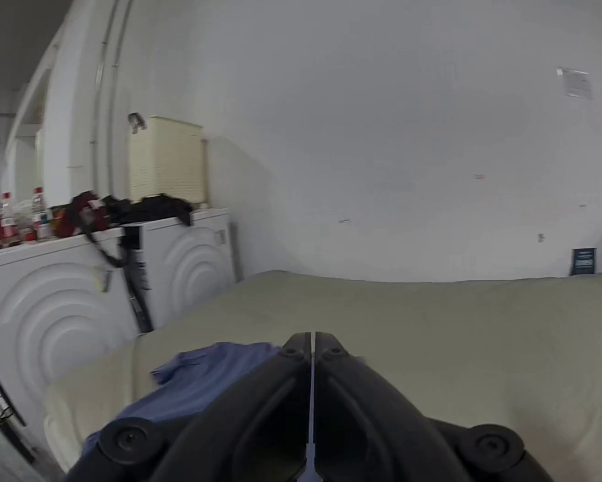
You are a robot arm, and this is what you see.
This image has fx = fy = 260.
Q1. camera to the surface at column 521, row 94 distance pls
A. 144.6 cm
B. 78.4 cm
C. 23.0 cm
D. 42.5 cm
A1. B

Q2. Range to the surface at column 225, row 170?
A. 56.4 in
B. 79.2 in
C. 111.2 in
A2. A

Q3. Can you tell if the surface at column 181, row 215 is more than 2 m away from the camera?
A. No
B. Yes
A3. A

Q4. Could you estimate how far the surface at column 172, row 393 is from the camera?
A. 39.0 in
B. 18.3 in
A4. B

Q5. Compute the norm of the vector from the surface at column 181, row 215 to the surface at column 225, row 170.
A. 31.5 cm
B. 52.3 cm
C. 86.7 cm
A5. B

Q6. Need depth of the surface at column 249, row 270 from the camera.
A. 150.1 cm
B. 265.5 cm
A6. A

